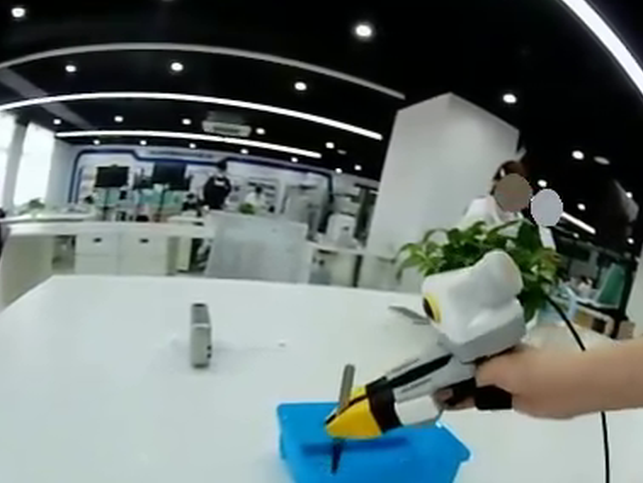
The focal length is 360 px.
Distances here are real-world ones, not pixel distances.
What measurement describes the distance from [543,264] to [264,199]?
485.3 centimetres

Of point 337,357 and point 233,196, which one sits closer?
point 337,357

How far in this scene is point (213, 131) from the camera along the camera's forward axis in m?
5.183

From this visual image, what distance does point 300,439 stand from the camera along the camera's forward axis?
33.7 centimetres

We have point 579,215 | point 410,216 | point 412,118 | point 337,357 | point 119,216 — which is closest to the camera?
point 337,357

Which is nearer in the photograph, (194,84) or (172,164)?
(194,84)

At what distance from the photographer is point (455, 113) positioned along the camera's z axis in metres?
3.189

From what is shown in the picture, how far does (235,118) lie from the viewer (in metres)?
5.176

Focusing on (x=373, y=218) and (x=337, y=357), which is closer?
(x=337, y=357)

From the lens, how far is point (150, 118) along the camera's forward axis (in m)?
5.011

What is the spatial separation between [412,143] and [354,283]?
1.673 m

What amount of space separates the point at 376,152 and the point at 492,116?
2.132 metres

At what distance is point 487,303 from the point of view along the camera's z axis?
24.0cm

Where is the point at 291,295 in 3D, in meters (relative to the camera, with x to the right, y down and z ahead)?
(-0.089, 0.157, 1.066)

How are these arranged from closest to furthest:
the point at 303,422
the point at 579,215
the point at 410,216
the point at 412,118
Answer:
the point at 303,422, the point at 410,216, the point at 412,118, the point at 579,215

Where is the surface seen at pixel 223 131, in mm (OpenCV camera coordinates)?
(-1523, -1721, 5197)

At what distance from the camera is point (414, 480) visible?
25.7 cm

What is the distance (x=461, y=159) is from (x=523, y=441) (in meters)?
3.221

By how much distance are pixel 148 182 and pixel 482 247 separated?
17.576ft

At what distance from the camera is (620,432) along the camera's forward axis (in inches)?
15.64

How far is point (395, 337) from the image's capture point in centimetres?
79.5

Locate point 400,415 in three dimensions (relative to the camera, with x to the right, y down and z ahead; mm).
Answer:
(58, 132, 244)

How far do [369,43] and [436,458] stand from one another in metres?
3.407
